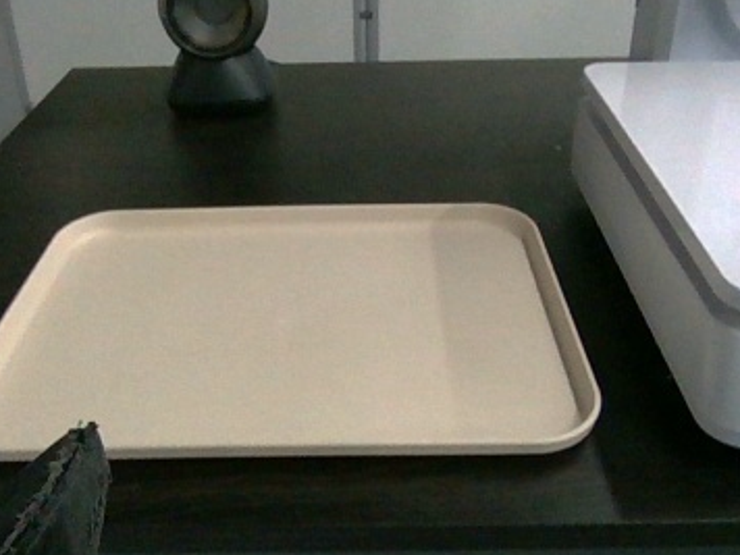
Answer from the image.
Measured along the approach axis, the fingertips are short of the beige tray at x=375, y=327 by 29.5 centimetres.
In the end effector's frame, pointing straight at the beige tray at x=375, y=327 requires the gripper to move down.
